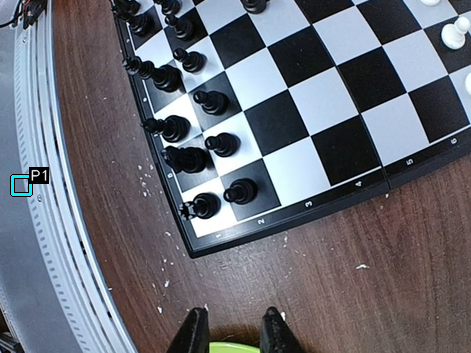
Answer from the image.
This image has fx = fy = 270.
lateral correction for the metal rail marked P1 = Left by 0.319 meters
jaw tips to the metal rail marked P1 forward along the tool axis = 0.224 meters
